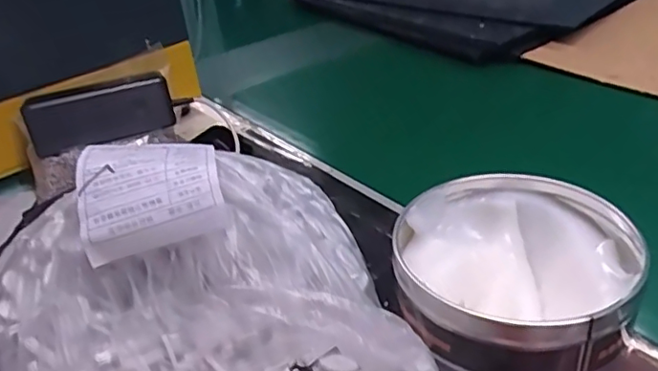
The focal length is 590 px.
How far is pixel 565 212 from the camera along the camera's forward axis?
0.349 m

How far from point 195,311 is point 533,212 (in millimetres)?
210

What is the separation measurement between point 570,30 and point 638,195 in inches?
9.65

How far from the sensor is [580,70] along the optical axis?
2.468 feet

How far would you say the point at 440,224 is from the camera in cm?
36.5

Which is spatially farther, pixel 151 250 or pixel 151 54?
pixel 151 54

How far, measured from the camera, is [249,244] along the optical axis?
297 millimetres

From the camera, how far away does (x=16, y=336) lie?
1.036ft

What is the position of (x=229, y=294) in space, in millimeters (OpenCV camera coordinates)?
(-49, 53, 287)

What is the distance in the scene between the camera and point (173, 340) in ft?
0.970

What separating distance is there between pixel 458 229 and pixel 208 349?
0.169 meters

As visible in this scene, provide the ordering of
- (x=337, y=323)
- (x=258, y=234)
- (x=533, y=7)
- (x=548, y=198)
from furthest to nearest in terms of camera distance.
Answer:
1. (x=533, y=7)
2. (x=548, y=198)
3. (x=258, y=234)
4. (x=337, y=323)

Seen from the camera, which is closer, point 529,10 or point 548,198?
point 548,198

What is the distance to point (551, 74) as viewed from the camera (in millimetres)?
806

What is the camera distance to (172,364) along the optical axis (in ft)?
0.966

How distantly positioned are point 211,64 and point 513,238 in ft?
2.314

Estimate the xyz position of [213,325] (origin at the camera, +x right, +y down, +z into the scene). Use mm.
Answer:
(-58, 71, 297)

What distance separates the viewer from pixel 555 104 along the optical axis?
2.663ft

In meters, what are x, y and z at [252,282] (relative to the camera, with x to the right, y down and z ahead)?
(-0.037, 0.048, 0.289)

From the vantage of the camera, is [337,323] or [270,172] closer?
[337,323]

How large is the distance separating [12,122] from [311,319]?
45.1 cm

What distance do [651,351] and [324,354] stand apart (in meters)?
0.208

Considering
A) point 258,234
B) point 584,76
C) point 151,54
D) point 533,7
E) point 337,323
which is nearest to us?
point 337,323
